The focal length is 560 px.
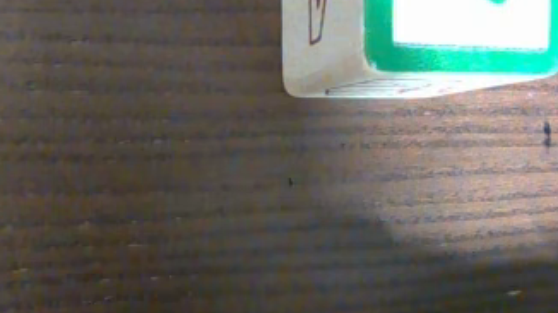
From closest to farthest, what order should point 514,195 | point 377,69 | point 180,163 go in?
1. point 377,69
2. point 180,163
3. point 514,195

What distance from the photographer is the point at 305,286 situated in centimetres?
10.0

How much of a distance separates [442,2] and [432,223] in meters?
0.05

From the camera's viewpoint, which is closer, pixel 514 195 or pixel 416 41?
pixel 416 41

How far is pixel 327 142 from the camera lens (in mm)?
101

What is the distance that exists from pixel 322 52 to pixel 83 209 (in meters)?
0.04

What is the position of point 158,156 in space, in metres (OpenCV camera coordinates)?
(-0.020, 0.000, 0.091)

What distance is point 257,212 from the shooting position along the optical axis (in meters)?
0.10

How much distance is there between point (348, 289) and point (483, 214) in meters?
0.03

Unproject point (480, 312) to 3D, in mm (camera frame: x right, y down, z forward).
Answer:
(39, 30, 112)

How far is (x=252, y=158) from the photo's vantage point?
0.10m

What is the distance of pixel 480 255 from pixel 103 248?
7.1 cm

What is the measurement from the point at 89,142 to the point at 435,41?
0.05 m

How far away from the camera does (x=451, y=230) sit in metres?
0.11

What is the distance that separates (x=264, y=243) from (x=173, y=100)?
0.096 feet

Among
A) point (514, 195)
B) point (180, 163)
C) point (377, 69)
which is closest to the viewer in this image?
point (377, 69)

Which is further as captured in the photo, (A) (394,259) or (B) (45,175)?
(A) (394,259)

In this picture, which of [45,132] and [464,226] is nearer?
[45,132]

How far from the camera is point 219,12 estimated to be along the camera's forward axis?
95 mm

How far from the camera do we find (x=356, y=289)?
0.10 metres

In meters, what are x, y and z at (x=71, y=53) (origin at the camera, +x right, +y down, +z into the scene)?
(-0.033, -0.016, 0.087)

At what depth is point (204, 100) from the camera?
0.09 m

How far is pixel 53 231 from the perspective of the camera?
0.280 feet
